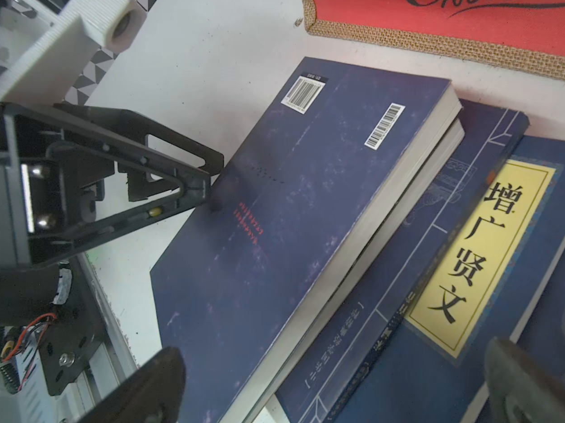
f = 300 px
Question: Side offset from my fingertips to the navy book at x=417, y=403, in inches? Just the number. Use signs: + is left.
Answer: -1.8

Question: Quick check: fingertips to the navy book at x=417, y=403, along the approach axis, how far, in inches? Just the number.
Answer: 0.6

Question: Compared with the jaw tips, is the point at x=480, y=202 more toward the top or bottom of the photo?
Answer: top

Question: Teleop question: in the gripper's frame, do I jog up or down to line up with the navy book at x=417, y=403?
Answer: down

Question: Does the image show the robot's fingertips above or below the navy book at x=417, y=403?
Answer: above

